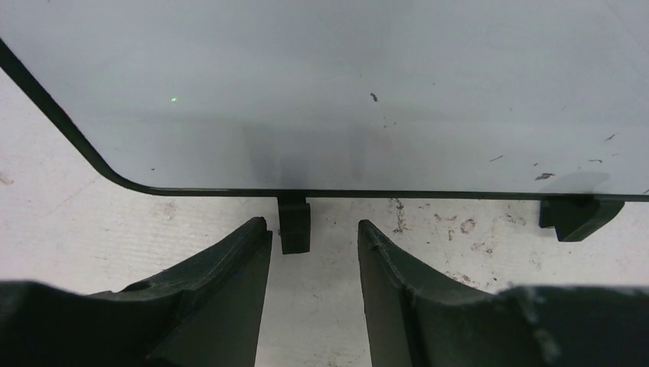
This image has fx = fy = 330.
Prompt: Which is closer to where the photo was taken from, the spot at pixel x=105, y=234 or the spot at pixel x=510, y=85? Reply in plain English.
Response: Going with the spot at pixel x=510, y=85.

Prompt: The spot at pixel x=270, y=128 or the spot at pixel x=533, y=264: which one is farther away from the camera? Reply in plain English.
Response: Farther: the spot at pixel x=533, y=264

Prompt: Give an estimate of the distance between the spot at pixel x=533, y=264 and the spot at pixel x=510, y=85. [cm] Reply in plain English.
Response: It's about 13.4 centimetres.

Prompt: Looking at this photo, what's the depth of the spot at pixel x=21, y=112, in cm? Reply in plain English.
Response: About 15.5 centimetres.

